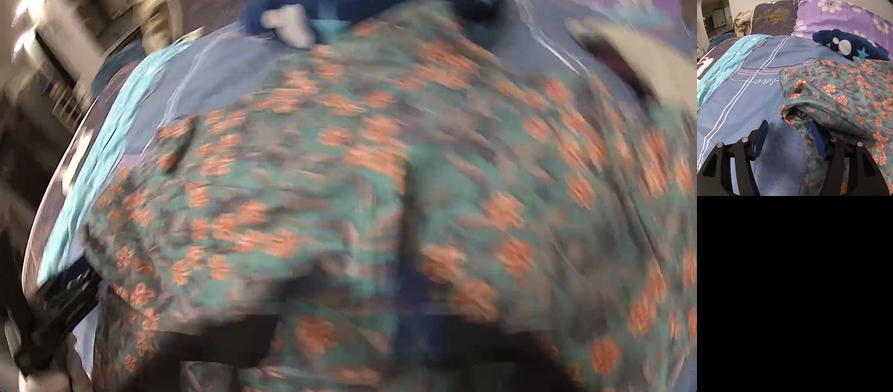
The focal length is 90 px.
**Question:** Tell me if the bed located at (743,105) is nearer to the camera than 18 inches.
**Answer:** yes

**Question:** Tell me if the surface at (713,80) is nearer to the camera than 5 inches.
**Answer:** no

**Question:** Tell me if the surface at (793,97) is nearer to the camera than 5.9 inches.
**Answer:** yes

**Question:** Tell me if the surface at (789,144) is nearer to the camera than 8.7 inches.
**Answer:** yes

